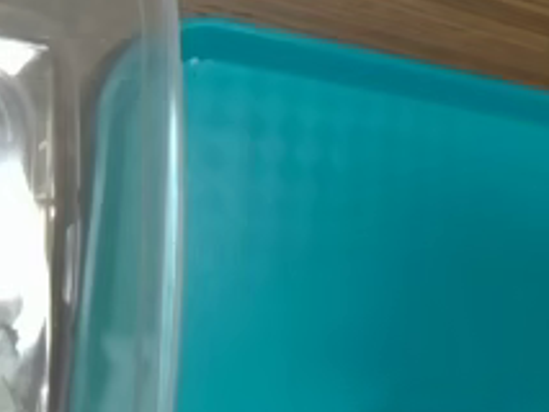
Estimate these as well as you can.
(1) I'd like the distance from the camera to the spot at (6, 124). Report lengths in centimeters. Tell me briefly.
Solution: The camera is separated from the spot at (6, 124) by 32.8 centimeters.
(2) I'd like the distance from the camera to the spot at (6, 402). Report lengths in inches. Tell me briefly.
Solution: The camera is separated from the spot at (6, 402) by 11.2 inches.
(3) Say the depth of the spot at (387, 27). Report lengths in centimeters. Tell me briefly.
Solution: The camera sees the spot at (387, 27) at a depth of 40.9 centimeters.
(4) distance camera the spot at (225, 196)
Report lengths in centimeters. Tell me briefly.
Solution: Relative to the camera, the spot at (225, 196) sits at a depth of 37.0 centimeters.
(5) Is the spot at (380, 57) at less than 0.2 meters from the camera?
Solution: no
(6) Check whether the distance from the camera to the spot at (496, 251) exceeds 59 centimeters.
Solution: no
